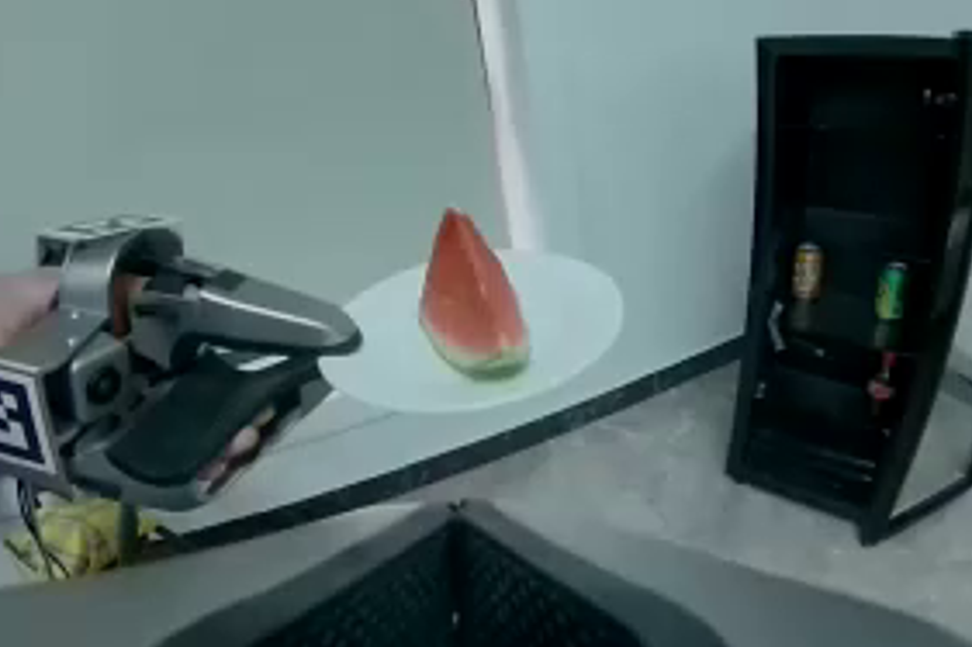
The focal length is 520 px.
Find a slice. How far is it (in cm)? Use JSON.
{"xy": [465, 295], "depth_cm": 21.6}
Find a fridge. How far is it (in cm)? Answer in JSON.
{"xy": [869, 275], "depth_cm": 102.4}
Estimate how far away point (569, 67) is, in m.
1.139
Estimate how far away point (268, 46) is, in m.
1.054
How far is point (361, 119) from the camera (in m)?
1.177
